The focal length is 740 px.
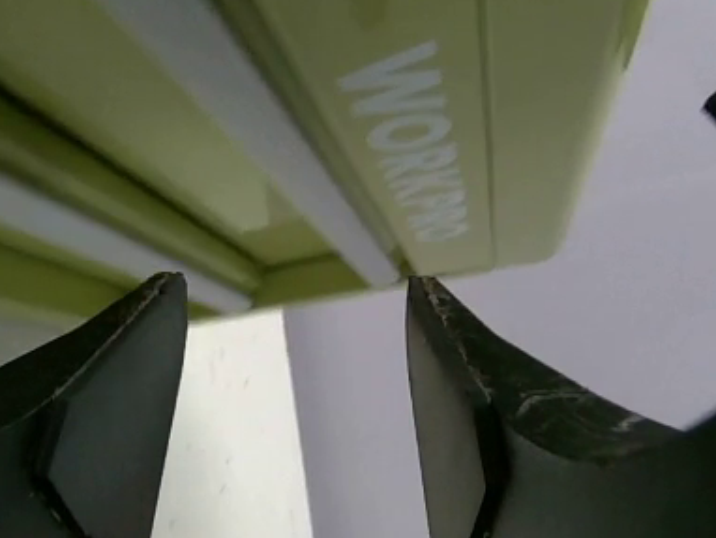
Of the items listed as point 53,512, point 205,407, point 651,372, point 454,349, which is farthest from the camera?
point 651,372

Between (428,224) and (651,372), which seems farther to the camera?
(651,372)

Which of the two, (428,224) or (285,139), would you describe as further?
(428,224)

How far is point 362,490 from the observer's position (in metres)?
0.661

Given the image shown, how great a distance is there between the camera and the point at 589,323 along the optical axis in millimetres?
651

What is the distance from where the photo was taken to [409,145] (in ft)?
0.518

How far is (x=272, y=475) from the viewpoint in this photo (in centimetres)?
54.0

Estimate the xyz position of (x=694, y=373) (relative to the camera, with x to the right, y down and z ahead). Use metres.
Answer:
(0.278, 0.086, 0.630)

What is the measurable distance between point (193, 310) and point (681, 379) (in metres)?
0.472

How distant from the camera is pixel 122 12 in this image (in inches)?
3.78

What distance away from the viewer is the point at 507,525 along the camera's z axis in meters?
0.072

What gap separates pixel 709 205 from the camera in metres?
0.650

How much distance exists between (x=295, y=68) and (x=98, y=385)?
59 millimetres

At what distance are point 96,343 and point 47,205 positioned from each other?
0.079 m

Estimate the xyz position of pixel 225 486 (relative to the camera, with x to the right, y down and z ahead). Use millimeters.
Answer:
(-79, 129, 447)

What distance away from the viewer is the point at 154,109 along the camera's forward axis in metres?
0.155

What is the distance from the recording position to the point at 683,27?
26.73 inches

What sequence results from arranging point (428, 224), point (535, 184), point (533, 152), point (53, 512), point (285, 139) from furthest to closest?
1. point (428, 224)
2. point (535, 184)
3. point (533, 152)
4. point (285, 139)
5. point (53, 512)

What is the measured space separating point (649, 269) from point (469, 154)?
53.1 cm

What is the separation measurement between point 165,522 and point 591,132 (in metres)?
0.288

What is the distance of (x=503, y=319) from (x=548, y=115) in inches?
20.59

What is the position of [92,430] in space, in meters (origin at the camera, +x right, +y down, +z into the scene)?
(-0.033, 0.020, 0.091)
